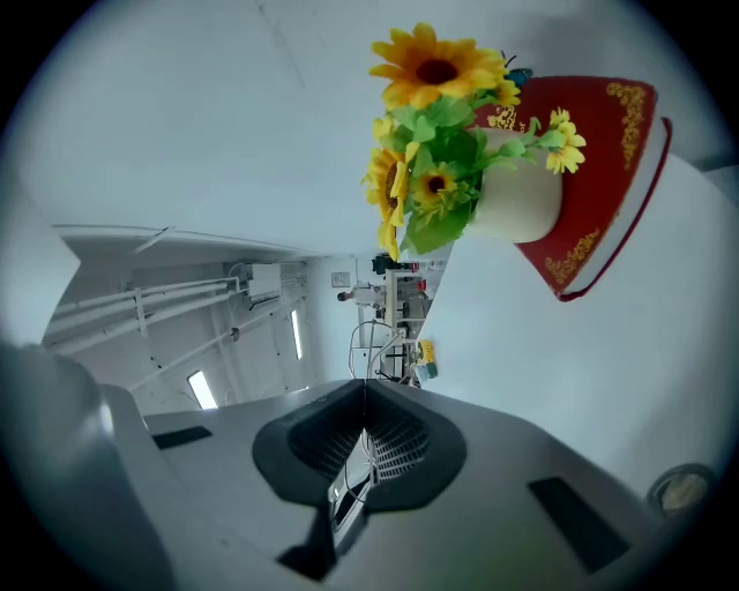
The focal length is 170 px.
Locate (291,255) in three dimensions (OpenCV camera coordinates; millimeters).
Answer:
(-1955, -960, 4148)

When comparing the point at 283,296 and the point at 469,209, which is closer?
the point at 469,209

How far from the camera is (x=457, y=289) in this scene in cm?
41.3

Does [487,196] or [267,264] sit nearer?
[487,196]

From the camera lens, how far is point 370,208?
914mm

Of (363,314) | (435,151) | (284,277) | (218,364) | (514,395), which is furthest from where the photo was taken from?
(363,314)

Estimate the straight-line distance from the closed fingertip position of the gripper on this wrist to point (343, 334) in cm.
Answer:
565.3

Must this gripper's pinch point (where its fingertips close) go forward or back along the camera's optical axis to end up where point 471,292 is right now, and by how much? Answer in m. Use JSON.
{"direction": "forward", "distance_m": 0.244}

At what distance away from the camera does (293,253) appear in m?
3.888

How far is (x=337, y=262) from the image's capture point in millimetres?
5279

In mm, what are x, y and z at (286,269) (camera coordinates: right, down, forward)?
(-2105, -618, 4219)

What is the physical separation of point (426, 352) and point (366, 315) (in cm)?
492.0

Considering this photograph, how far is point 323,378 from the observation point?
18.863 ft

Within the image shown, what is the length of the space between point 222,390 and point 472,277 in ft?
12.592

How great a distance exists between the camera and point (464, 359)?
37.9 centimetres

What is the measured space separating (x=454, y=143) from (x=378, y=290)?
3.300m

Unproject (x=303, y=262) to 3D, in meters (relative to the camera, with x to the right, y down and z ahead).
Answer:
(-2.056, -0.970, 5.217)

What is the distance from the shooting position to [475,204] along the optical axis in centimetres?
11.4

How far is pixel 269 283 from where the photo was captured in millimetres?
3003

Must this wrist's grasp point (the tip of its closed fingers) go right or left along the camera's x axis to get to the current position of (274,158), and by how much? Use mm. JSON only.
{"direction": "left", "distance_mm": 250}

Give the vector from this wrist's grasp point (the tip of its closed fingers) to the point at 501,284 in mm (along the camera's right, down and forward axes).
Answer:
(230, -68, 145)

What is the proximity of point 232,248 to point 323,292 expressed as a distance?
3251 mm

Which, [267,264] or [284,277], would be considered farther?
[284,277]

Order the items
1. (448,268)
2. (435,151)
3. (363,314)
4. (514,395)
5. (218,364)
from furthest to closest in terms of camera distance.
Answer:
1. (363,314)
2. (218,364)
3. (448,268)
4. (514,395)
5. (435,151)

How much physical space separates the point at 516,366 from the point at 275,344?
4.854 m

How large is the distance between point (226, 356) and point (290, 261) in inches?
109.33

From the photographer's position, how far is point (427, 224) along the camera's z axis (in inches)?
5.12
